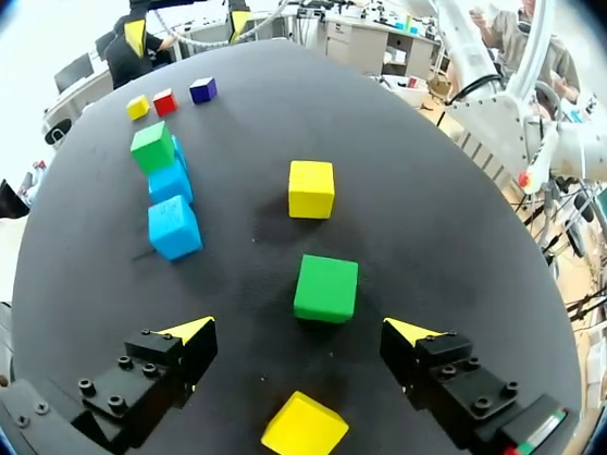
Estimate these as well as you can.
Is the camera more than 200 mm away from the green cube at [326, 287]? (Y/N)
N
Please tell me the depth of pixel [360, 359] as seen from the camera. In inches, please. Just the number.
4.7
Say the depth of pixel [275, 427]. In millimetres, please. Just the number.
74
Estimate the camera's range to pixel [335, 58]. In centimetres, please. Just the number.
164.2
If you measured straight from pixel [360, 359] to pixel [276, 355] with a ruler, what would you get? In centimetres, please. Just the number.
5.1
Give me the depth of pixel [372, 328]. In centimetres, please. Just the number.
12.9
